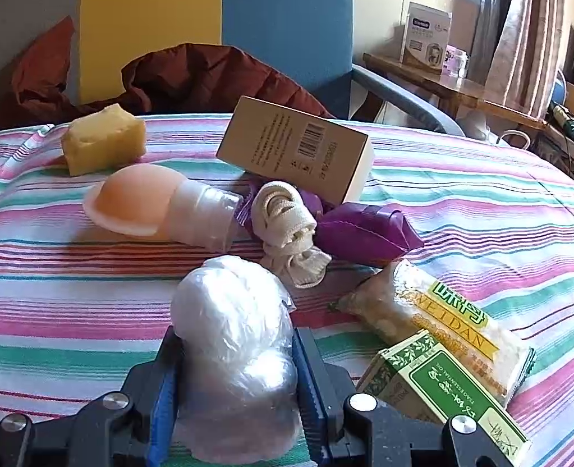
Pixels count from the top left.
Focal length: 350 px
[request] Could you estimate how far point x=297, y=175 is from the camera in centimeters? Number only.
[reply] 22.0
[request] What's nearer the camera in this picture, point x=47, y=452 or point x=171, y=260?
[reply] point x=47, y=452
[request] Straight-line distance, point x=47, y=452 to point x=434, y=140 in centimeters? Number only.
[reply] 50.4
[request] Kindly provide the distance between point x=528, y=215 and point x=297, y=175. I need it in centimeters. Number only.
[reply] 28.4
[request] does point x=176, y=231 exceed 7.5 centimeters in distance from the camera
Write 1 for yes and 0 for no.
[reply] 1
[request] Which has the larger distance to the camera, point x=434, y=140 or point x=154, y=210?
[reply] point x=434, y=140
